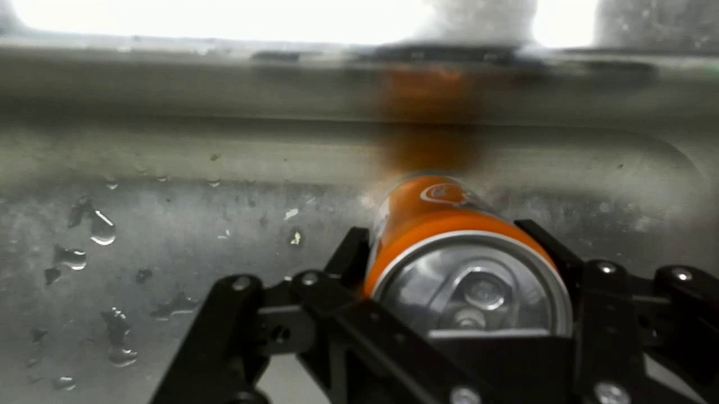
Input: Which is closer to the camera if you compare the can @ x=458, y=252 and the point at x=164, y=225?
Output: the can @ x=458, y=252
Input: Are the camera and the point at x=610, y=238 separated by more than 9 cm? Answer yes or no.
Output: yes
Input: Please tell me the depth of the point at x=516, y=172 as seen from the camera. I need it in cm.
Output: approximately 20.3 cm
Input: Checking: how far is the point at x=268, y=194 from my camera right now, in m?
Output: approximately 0.207 m
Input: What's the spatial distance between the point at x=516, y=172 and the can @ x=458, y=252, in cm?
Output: approximately 10.1 cm
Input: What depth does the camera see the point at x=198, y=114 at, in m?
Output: approximately 0.193 m
